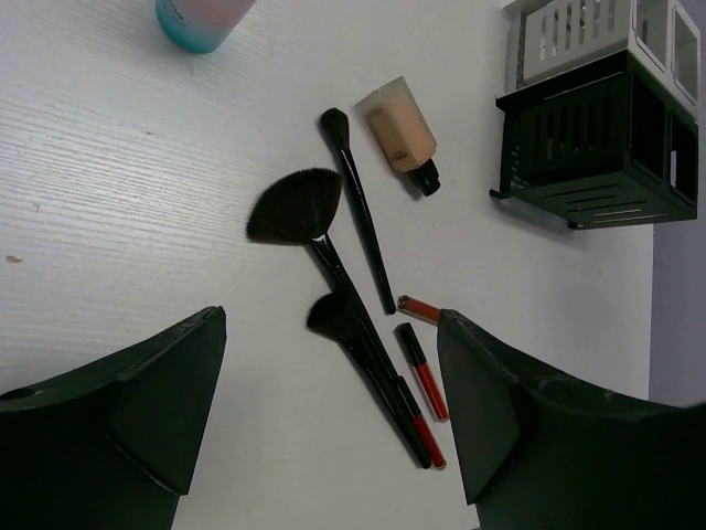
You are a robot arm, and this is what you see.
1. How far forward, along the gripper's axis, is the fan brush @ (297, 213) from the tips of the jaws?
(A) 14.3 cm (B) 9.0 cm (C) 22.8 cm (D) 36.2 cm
A
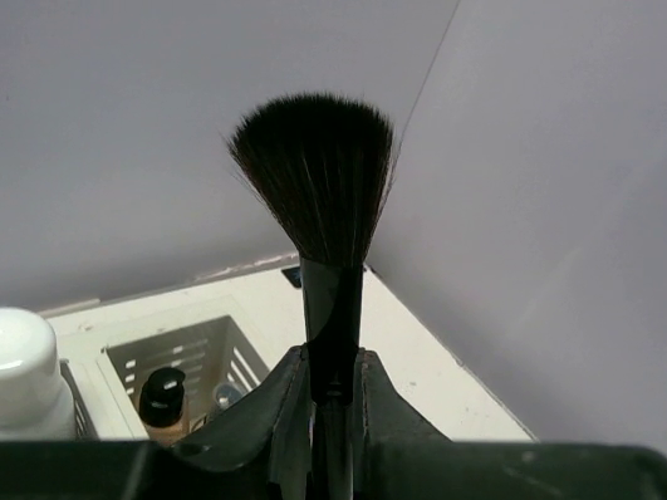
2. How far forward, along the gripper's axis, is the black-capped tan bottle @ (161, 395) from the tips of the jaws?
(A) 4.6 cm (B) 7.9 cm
A
